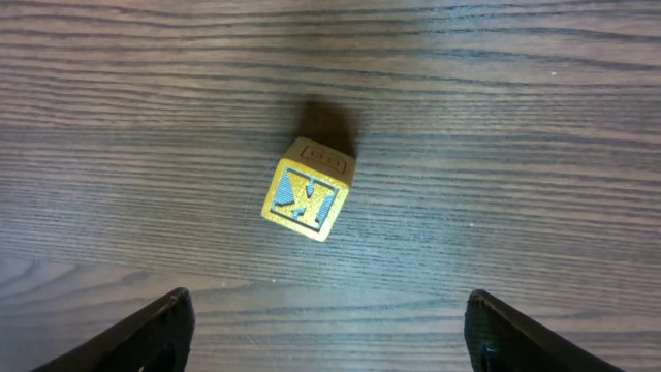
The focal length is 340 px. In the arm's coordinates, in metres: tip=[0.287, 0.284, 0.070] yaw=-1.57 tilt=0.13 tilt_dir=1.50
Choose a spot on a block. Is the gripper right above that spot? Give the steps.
Block: pixel (313, 177)
Where the gripper would land: (348, 193)
Gap right in the image ≈ -0.012 m
Gap up in the image ≈ 0.021 m
Image right, in the arm's axes = (cos(yaw), sin(yaw)) = (cos(-1.57), sin(-1.57)) = (0.001, -1.000)
Image up, in the arm's axes = (-sin(yaw), cos(yaw)) = (1.000, 0.001)
Move = gap right × image right + gap up × image up = -0.012 × (0.001, -1.000) + 0.021 × (1.000, 0.001) = (0.021, 0.012) m
Goal = tip + move = (0.287, 0.284) + (0.021, 0.012) = (0.308, 0.296) m
Length of the move = √(0.021² + 0.012²) = 0.024 m
Lined up (within 0.02 m)? 0.024 ≥ 0.02, so no
